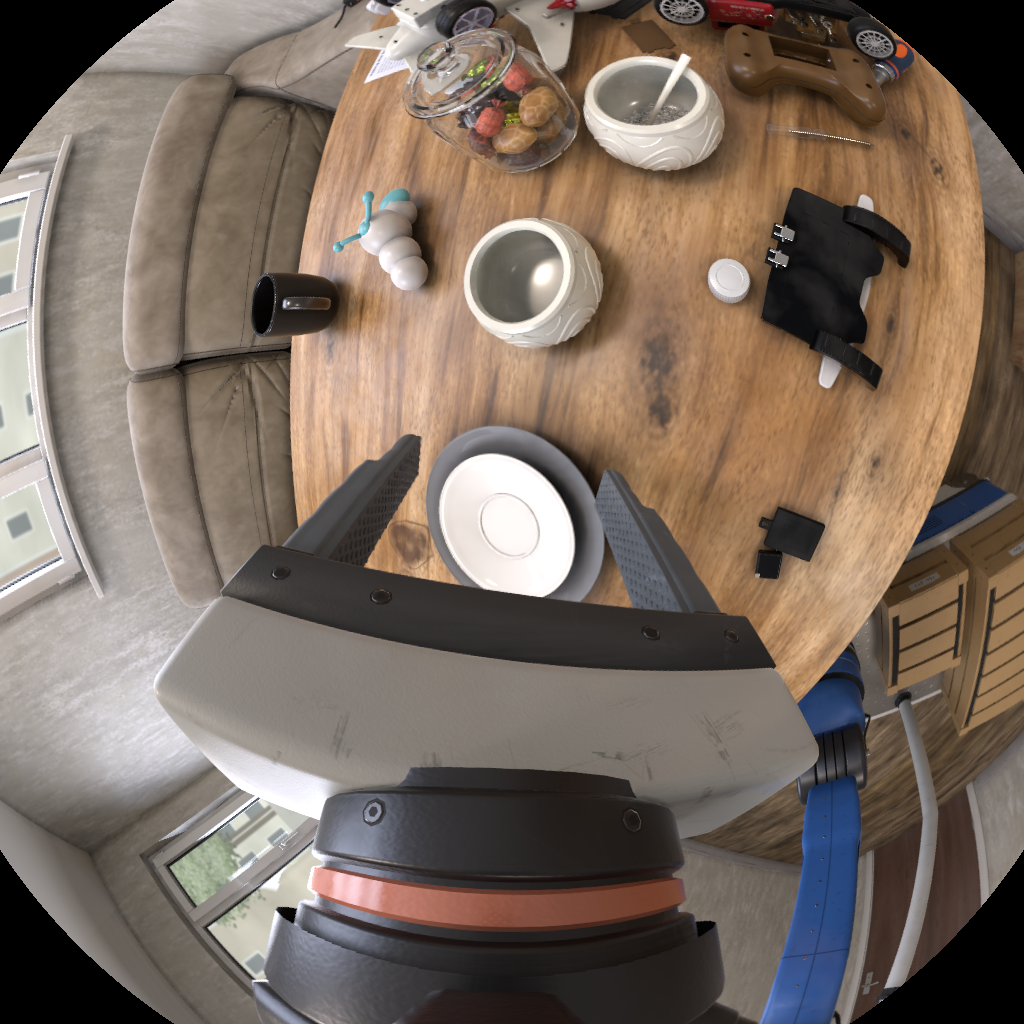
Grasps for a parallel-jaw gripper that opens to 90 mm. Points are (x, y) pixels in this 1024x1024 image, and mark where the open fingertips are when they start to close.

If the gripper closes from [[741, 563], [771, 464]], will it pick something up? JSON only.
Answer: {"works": false, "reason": "slips"}

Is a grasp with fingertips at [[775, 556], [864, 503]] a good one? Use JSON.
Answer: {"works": false, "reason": "finger_hits_object"}

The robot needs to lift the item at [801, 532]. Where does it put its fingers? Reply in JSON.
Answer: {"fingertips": [[740, 564], [834, 522]]}

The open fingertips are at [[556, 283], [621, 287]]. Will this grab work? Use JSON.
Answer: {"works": true}

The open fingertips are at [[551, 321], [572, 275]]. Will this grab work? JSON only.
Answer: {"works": false, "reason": "too_narrow"}

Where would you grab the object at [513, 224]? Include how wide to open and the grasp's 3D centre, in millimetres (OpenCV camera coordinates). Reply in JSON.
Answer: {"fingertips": [[507, 354], [528, 311]], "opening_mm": 39, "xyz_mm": [5, -139, 265]}

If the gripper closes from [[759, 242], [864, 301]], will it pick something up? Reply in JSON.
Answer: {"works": true}

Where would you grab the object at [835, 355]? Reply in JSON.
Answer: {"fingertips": [[758, 243], [864, 298]]}

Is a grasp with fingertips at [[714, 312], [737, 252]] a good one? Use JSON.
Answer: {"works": true}

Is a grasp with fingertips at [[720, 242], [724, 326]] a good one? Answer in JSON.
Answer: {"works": true}

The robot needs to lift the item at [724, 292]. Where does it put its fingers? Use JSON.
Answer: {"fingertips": [[702, 296], [751, 269]]}

